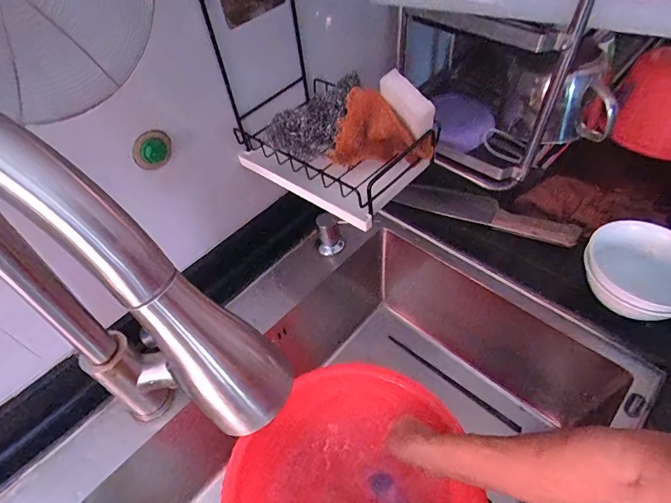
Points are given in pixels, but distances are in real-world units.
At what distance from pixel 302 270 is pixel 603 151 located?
0.484 meters

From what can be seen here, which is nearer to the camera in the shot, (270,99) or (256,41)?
(256,41)

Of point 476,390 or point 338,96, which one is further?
point 476,390

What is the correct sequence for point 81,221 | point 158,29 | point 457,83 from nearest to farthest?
point 81,221 → point 158,29 → point 457,83

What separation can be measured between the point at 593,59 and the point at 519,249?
25.6 centimetres

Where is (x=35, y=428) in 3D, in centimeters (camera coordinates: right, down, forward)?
(-32.3, 19.0, 45.9)

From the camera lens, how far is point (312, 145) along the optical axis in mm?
447

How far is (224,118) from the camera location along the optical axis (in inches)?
18.61

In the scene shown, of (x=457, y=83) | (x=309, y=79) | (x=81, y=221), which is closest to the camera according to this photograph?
(x=81, y=221)

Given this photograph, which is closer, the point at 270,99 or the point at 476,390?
the point at 270,99

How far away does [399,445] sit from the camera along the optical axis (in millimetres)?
512

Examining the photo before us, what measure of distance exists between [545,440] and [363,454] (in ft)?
0.862

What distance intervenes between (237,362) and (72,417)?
14.56 inches

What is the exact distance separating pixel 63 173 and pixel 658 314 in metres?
0.527

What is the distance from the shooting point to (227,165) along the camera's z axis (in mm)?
506

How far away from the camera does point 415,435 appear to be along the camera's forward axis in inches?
19.54

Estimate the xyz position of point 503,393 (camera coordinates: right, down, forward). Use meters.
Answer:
(0.254, 0.214, 0.645)

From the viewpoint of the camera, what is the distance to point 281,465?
0.560m

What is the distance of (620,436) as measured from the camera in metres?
0.350

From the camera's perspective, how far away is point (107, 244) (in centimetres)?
17.7

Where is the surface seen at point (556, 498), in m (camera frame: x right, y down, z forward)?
(0.197, 0.221, 0.381)

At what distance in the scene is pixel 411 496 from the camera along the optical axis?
552 millimetres

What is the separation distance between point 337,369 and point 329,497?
0.161 metres
